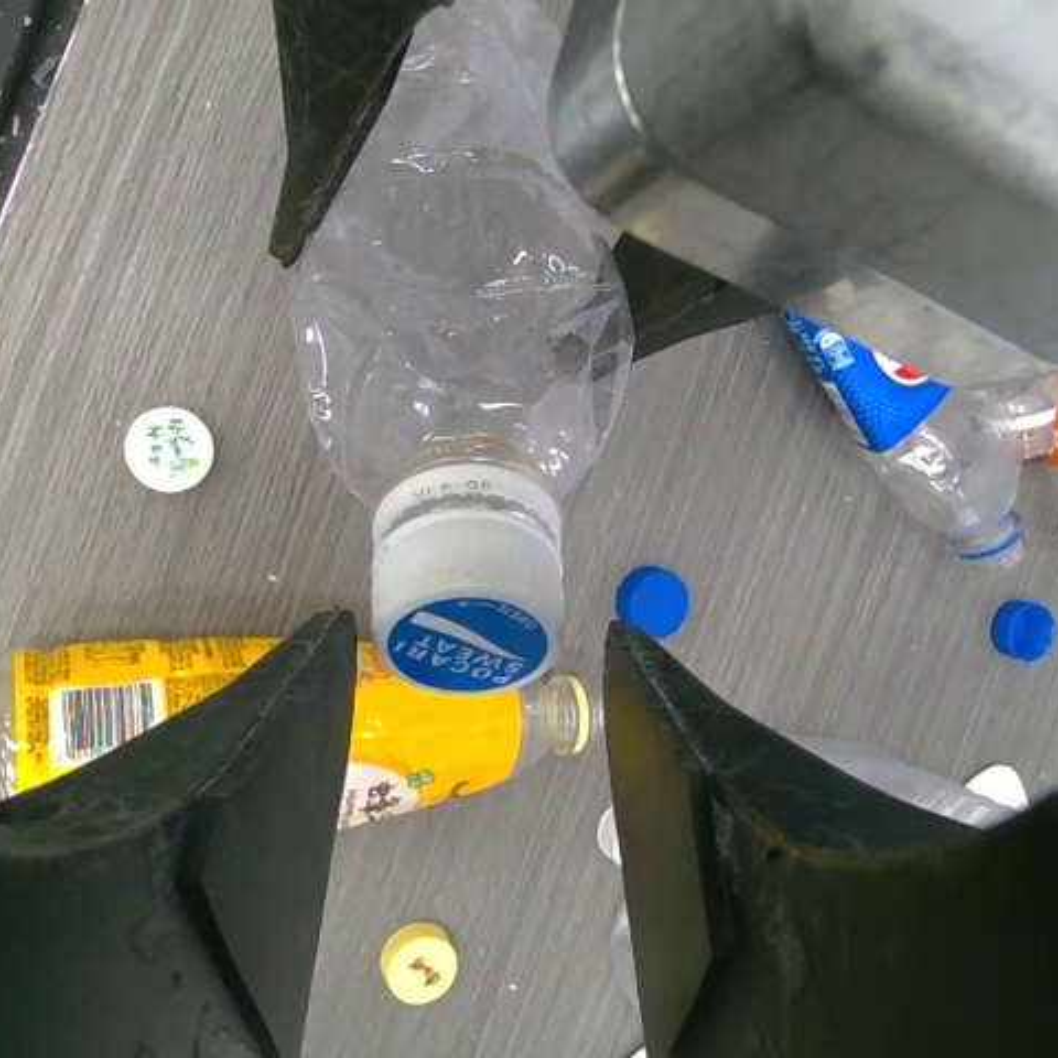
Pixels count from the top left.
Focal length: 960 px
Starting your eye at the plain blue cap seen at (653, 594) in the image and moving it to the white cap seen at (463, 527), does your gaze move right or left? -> left
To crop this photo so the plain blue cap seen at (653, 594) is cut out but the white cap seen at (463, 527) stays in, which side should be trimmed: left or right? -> right
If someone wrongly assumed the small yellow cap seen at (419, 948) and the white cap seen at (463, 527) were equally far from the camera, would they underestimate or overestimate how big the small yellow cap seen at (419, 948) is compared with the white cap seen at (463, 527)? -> underestimate
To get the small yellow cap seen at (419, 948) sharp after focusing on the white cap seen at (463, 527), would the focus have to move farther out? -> yes
